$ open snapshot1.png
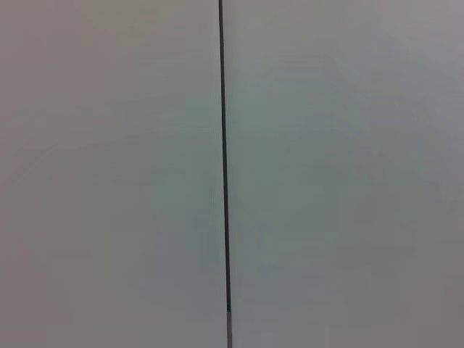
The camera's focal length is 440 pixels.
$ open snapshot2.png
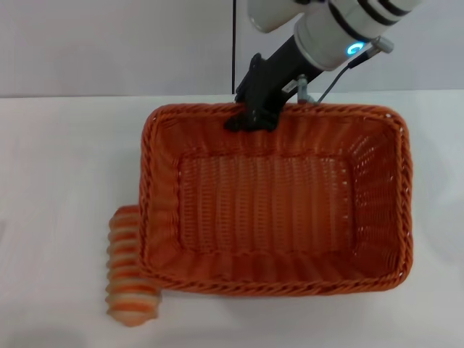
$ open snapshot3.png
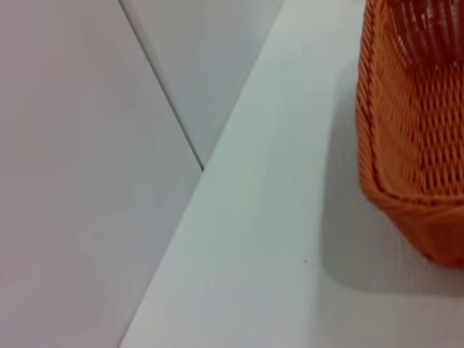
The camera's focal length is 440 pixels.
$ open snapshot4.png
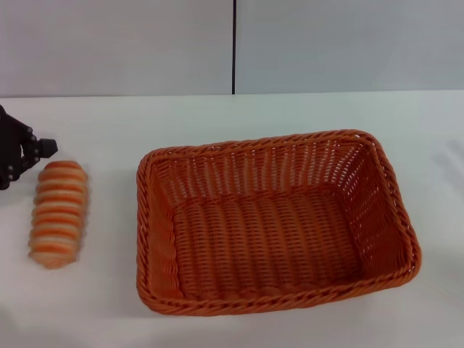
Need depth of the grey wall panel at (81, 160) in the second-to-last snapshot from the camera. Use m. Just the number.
0.30
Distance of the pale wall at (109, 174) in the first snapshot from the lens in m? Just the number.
0.44
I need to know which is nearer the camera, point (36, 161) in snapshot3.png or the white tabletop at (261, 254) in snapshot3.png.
point (36, 161) in snapshot3.png
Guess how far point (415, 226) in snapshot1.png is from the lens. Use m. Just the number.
0.45
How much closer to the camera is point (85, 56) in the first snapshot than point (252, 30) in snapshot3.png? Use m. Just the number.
0.08
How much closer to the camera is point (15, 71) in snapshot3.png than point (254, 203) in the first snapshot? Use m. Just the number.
0.20
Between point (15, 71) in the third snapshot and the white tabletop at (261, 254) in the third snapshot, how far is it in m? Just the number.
0.22
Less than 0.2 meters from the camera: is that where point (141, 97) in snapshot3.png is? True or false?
False
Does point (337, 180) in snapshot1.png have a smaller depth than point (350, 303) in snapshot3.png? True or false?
False
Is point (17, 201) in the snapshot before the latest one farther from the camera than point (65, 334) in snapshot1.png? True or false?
False
